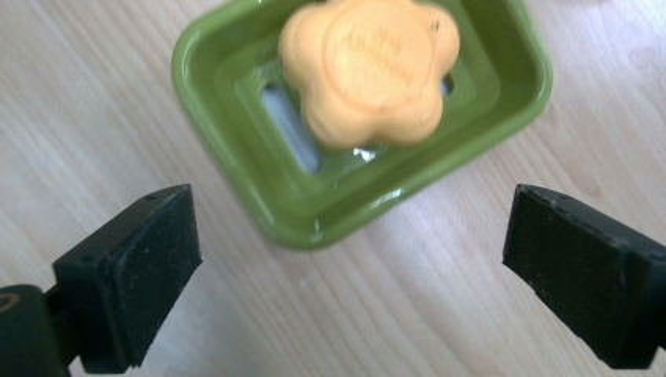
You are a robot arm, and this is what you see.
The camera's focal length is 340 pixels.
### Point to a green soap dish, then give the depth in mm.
(239, 186), 111 mm

